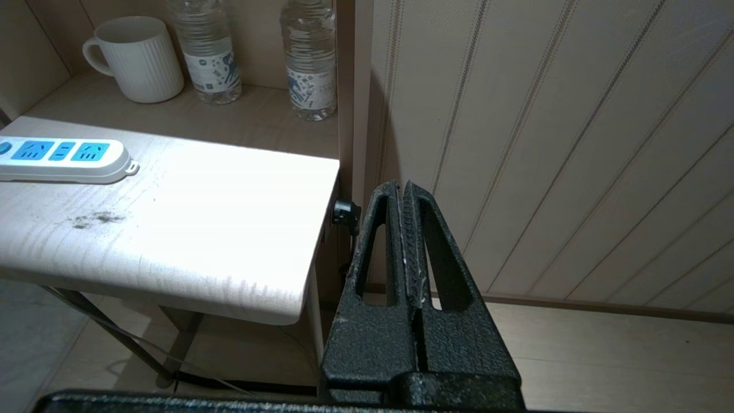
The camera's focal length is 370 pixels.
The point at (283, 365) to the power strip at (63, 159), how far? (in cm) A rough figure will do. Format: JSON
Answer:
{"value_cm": 77}
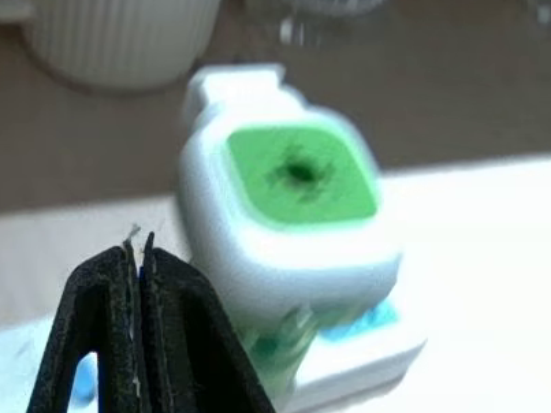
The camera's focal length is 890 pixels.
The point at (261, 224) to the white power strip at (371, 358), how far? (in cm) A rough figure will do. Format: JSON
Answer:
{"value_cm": 11}
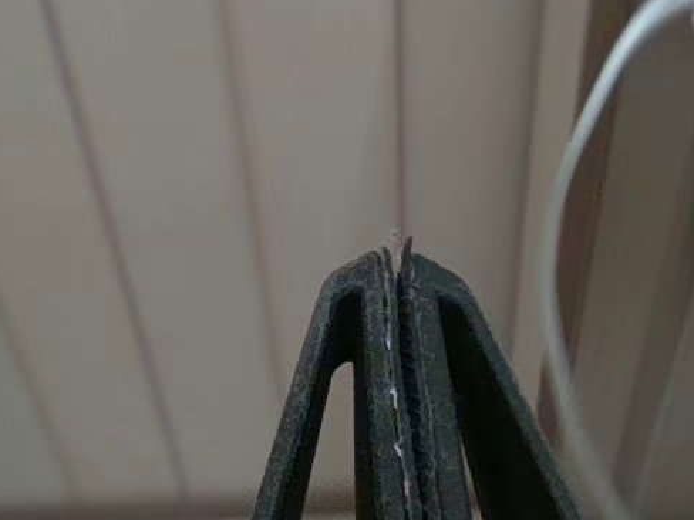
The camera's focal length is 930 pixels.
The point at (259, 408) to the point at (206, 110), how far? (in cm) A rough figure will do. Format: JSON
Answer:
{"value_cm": 33}
